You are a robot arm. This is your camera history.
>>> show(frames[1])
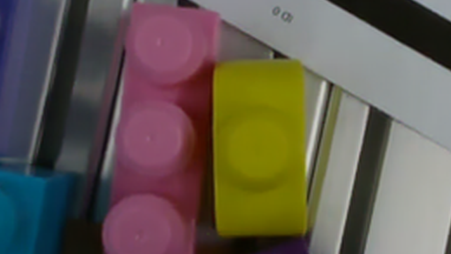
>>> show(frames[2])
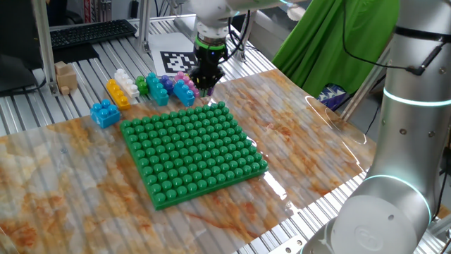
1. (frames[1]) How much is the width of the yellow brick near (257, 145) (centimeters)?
3.0
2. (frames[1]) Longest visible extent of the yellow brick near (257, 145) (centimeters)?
6.0
